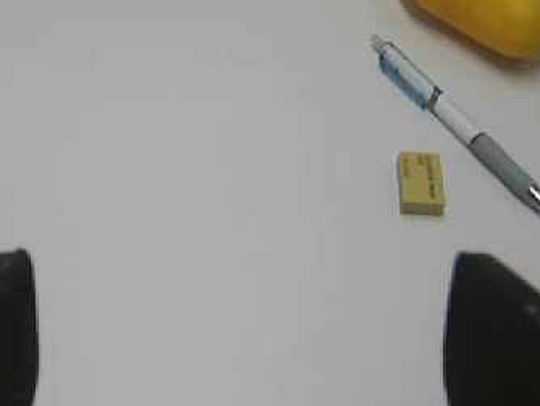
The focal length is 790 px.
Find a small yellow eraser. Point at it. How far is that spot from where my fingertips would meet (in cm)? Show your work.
Where the fingertips would meet: at (235, 305), depth ≈ 12.0 cm
Small yellow eraser: at (419, 172), depth ≈ 41.6 cm
Forward = object depth − fingertip depth = 41.6 − 12.0 = 29.6 cm
Right of the fingertips ≈ 10.2 cm
Down from the fingertips ≈ 0.8 cm
Straight-line distance = √(forward² + right² + down²) = √(29.6² + 10.2² + 0.8²) = 31.3 cm
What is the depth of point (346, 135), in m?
0.45
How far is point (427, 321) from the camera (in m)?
0.37
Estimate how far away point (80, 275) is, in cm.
39.2
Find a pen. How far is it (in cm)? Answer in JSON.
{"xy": [405, 75], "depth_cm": 46.7}
